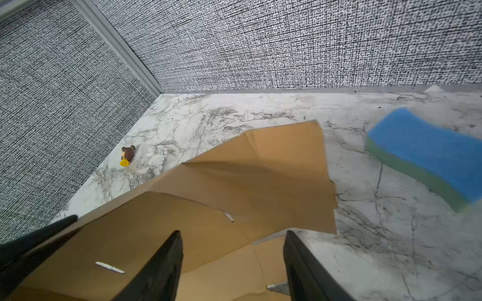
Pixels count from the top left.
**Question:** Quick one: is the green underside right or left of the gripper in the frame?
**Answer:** Right

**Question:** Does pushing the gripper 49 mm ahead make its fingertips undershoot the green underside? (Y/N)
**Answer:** Y

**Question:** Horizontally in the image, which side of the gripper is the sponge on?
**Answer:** Right

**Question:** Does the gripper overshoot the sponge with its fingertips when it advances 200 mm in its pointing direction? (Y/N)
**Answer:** Y

